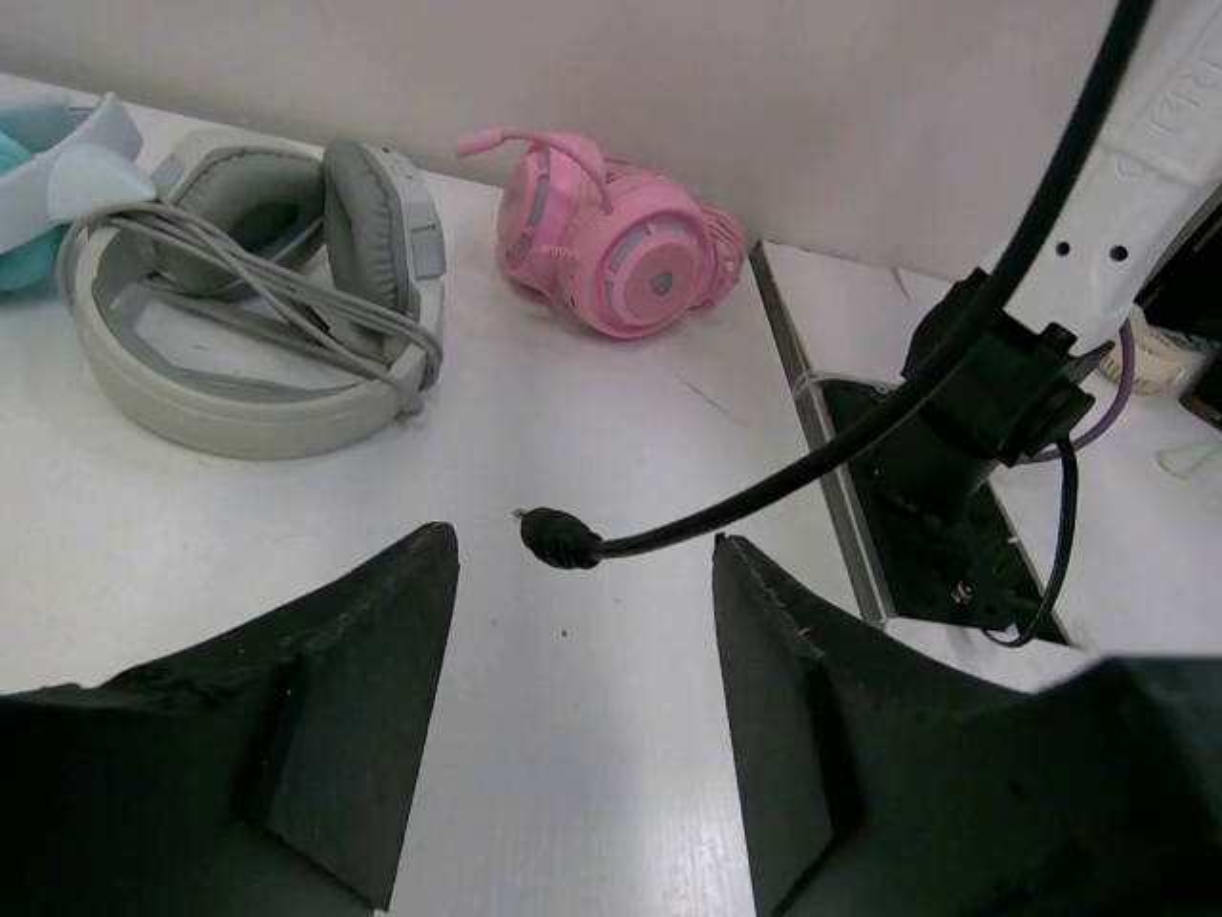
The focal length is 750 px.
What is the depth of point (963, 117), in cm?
60.0
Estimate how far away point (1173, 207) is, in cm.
30.6
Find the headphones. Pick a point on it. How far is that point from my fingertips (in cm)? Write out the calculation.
Where the fingertips would meet: pixel (580, 549), depth ≈ 14.9 cm
Headphones: pixel (600, 234), depth ≈ 44.6 cm
Forward = object depth − fingertip depth = 44.6 − 14.9 = 29.7 cm
Right of the fingertips ≈ 0.0 cm
Down from the fingertips ≈ -15.4 cm
Distance = √(forward² + right² + down²) = √(29.7² + 0.0² + (-15.4)²) = 33.5 cm
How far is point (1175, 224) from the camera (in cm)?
31.3
